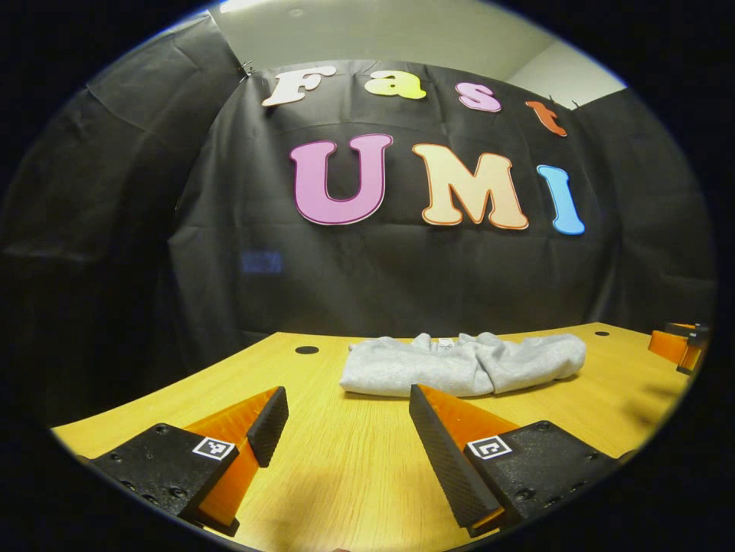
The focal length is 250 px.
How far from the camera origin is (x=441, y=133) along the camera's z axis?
61.7 centimetres

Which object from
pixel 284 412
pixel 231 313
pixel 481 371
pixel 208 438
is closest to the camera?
pixel 208 438

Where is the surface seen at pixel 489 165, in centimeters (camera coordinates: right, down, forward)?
(36.7, -36.9, 59.5)

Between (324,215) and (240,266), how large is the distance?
0.309m

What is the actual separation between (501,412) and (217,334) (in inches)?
30.71

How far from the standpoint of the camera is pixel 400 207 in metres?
0.615

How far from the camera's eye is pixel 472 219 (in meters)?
0.594

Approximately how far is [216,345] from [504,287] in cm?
89.7

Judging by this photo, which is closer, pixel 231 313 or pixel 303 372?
pixel 303 372

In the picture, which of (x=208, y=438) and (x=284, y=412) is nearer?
(x=208, y=438)

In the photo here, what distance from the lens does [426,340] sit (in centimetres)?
50.5

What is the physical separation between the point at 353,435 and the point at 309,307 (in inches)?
19.22

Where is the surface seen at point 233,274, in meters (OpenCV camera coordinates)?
(-0.410, -0.006, 0.671)

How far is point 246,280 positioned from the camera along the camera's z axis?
2.206ft

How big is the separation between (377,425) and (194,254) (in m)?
0.752

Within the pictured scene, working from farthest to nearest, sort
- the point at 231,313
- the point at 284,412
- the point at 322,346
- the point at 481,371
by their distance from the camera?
the point at 231,313
the point at 322,346
the point at 481,371
the point at 284,412

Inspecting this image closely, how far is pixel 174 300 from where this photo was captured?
24.38 inches

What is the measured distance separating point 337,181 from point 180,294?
638 mm

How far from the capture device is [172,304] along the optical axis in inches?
24.35

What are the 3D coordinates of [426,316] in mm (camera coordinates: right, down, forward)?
(158, 119, 627)

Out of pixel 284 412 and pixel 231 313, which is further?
pixel 231 313

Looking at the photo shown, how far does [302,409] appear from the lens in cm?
25.7

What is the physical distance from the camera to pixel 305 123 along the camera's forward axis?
2.140 feet
